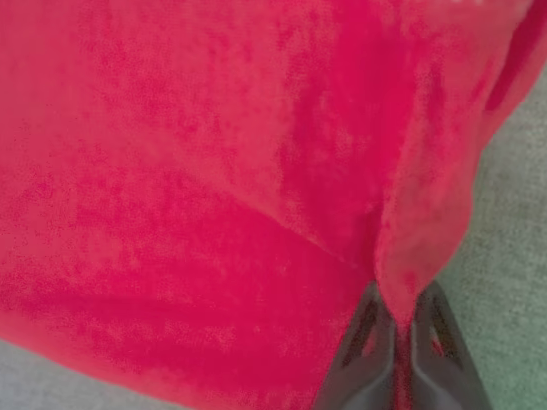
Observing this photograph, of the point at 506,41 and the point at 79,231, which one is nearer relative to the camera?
the point at 506,41

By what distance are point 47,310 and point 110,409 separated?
0.03 metres

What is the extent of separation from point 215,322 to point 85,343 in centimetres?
3.6

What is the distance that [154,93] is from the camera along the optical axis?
12.1 centimetres

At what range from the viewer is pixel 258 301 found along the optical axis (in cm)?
11.1

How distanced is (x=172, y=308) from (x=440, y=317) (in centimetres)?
6.5

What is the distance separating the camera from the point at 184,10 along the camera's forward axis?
115 millimetres

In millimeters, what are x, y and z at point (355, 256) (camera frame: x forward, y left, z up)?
(99, -16, -10)

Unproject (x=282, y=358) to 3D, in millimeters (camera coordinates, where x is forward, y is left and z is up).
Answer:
(107, -2, -33)

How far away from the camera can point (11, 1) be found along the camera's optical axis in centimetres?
13.7

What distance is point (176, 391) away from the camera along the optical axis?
11.9 cm

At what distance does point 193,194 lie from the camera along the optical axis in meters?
0.12

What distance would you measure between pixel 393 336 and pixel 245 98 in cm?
5.8

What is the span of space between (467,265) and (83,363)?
9.7cm

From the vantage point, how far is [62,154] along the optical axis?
134 millimetres

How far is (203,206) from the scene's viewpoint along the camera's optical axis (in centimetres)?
11.8

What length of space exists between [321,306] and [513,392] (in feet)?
0.14

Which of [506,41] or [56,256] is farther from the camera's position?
[56,256]

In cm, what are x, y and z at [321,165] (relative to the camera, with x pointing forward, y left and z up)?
(10.1, -1.0, 0.8)

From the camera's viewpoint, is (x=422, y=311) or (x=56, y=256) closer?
(x=422, y=311)

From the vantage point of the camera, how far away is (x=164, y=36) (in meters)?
0.12
